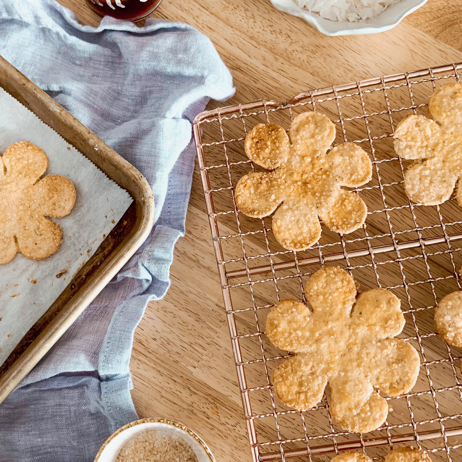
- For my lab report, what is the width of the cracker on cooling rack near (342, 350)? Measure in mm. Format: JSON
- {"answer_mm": 79}
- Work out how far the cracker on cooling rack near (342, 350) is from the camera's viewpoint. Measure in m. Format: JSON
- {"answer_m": 0.463}
